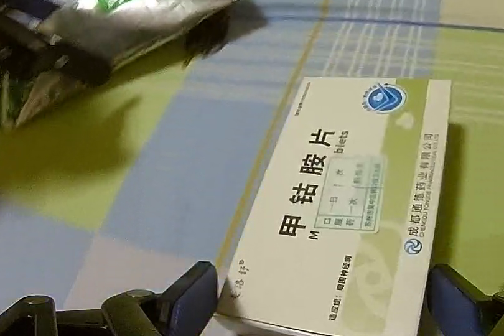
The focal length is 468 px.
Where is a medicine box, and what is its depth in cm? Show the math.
Pixel: (343, 223)
Opposite edges: (256, 195), (435, 225)
Apparent size = sqrt((435 - 256)^2 + (225 - 195)^2) = 181 px
Real size: about 6.1 cm
Distance from the camera = focal length * real size / apparent size = 468 * 6.1 / 181 = 15.8 cm
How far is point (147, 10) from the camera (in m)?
0.26
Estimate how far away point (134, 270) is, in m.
0.20
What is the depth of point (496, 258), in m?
0.18
